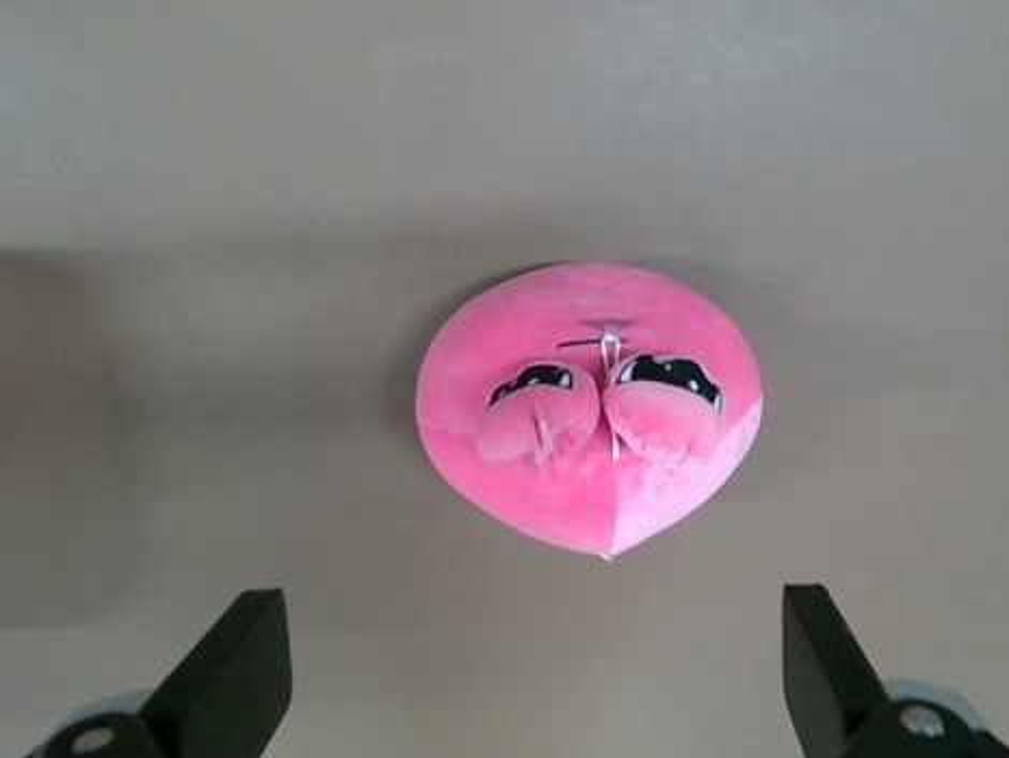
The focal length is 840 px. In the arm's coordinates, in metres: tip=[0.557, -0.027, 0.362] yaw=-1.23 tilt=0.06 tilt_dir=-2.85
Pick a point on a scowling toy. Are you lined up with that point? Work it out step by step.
Scowling toy: at (592, 408)
Spot straight below the gripper: (566, 326)
Gap right in the image ≈ 0.012 m
Gap up in the image ≈ -0.024 m
Image right, in the arm's axes = (cos(yaw), sin(yaw)) = (cos(-1.23), sin(-1.23)) = (0.334, -0.942)
Image up, in the arm's axes = (-sin(yaw), cos(yaw)) = (0.942, 0.334)
Move = gap right × image right + gap up × image up = 0.012 × (0.334, -0.942) + (-0.024) × (0.942, 0.334) = (-0.019, -0.019) m
Goal = tip + move = (0.557, -0.027) + (-0.019, -0.019) = (0.538, -0.046) m
Length of the move = √((-0.019)² + (-0.019)²) = 0.027 m
Lined up (within 0.02 m)? 0.027 ≥ 0.02, so no
